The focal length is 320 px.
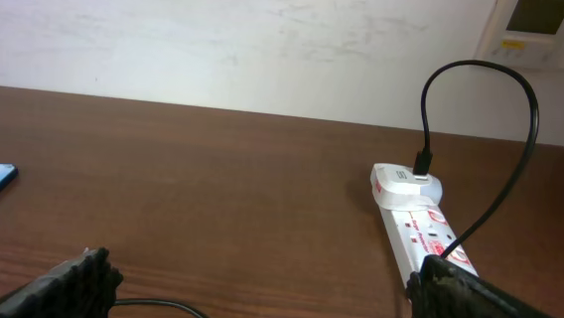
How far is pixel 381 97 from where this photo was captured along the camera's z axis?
61.0cm

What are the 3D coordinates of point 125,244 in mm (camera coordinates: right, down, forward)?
(-154, 84, 311)

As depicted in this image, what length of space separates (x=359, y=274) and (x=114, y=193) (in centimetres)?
28.9

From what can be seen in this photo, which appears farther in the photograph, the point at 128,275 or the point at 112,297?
the point at 128,275

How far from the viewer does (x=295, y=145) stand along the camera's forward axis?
52.9 centimetres

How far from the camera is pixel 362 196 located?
428mm

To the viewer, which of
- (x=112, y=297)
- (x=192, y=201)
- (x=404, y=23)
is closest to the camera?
(x=112, y=297)

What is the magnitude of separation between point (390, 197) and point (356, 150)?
189 millimetres

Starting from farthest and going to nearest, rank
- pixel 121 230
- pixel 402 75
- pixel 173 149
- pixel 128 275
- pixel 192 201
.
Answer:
pixel 402 75, pixel 173 149, pixel 192 201, pixel 121 230, pixel 128 275

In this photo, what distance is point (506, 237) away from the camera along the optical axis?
0.39m

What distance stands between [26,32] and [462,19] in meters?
0.77

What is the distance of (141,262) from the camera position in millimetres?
295

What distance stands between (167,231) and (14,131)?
0.34m

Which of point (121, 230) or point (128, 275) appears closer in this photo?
point (128, 275)

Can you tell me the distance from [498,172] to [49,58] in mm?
819

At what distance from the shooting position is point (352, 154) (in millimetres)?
527

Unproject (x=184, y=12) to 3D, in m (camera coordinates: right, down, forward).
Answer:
(-0.169, -0.253, 0.540)

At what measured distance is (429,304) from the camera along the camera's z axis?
3.59 inches

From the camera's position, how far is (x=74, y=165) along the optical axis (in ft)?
1.35

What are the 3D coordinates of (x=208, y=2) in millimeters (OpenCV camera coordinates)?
(-125, -265, 531)

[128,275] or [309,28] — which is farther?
[309,28]

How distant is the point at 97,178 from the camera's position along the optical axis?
15.57 inches

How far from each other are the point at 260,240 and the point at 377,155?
27.9 centimetres
